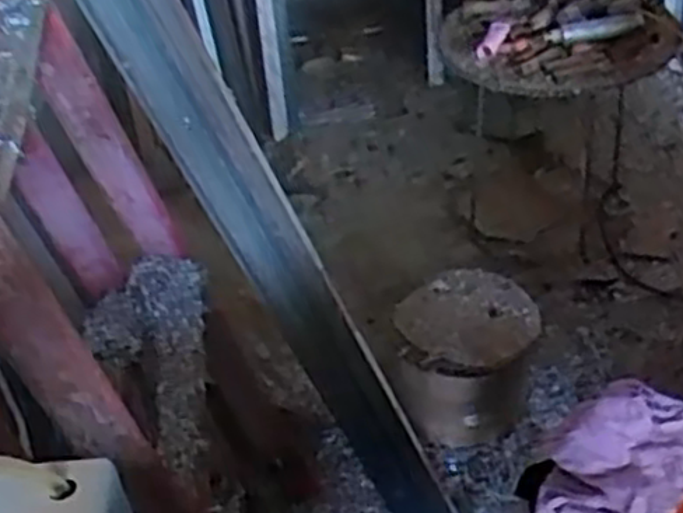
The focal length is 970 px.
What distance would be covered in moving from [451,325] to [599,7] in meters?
0.772

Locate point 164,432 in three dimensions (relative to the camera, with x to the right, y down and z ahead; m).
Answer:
(-0.189, 0.188, 1.037)

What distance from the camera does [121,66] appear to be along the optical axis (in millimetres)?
897

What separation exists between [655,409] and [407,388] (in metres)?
0.495

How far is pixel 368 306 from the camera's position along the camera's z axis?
77.74 inches

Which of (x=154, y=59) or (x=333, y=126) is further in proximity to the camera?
(x=333, y=126)

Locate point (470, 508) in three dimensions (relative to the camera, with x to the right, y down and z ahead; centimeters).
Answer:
(20.6, 40.0, 155.6)

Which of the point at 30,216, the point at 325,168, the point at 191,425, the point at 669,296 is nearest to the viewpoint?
the point at 191,425

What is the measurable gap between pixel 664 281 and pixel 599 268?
0.131m

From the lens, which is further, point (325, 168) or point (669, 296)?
point (325, 168)

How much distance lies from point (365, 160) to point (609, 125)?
0.615m

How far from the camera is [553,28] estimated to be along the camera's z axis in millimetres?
1924

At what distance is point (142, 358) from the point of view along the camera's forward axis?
3.815 ft

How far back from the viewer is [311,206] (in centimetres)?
231.4

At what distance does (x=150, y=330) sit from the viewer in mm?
1178

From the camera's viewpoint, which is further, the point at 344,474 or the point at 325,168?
the point at 325,168

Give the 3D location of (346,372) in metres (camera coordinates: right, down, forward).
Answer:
(0.006, 0.137, 1.159)

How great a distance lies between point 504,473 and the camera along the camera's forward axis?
5.274 feet

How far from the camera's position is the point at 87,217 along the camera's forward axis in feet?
3.862

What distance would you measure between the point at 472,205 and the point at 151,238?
1.186 meters

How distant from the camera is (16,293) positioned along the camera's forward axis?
27.90 inches

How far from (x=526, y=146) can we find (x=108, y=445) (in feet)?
5.859

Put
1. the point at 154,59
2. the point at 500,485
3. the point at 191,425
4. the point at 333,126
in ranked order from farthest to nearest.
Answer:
1. the point at 333,126
2. the point at 500,485
3. the point at 191,425
4. the point at 154,59
